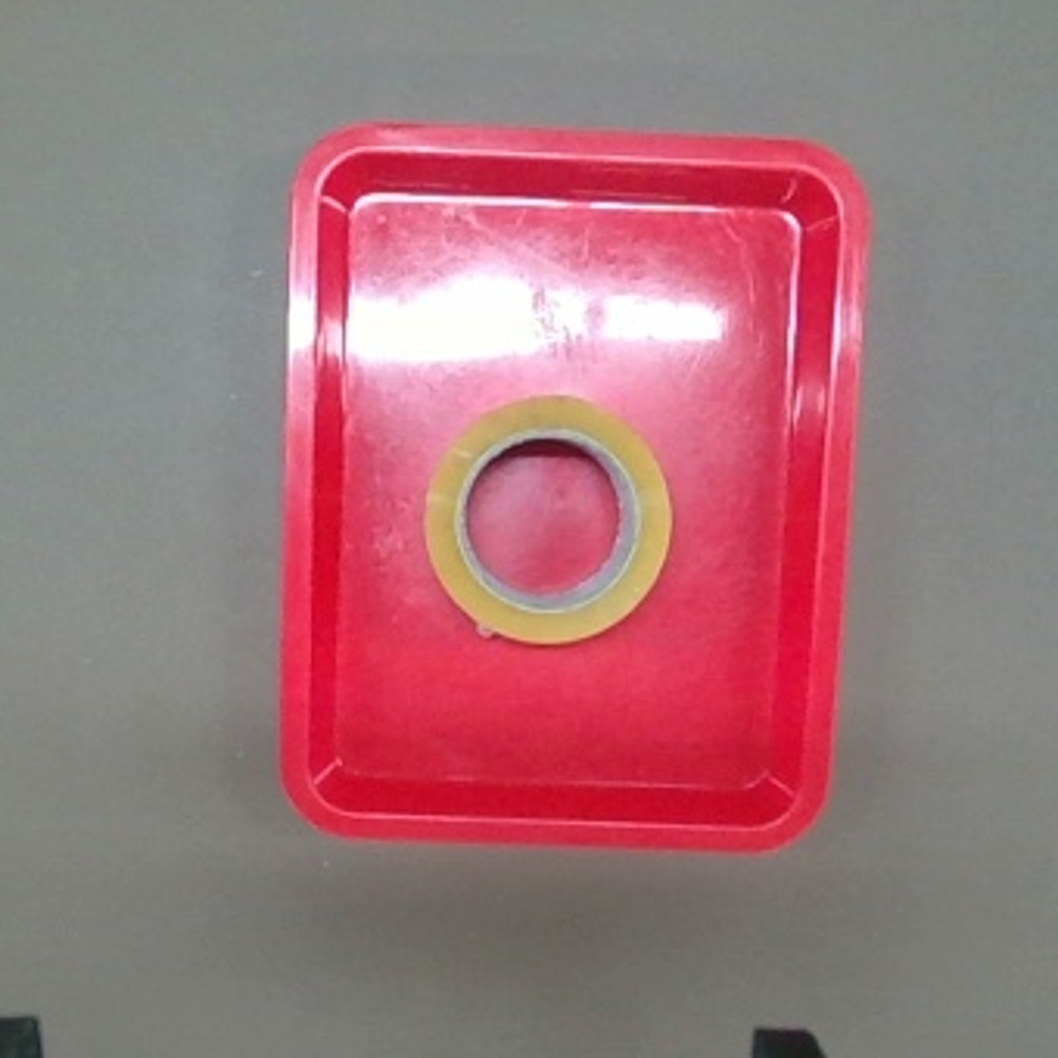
- If a lidar swept both from the same distance, which of the tape or the plain red tray at <661, 278> would it hit with more beams?
- The plain red tray.
- If someone assumed the plain red tray at <661, 278> was exactly as large as the tape, would they overestimate or underestimate the size of the plain red tray at <661, 278>?
- Underestimate.
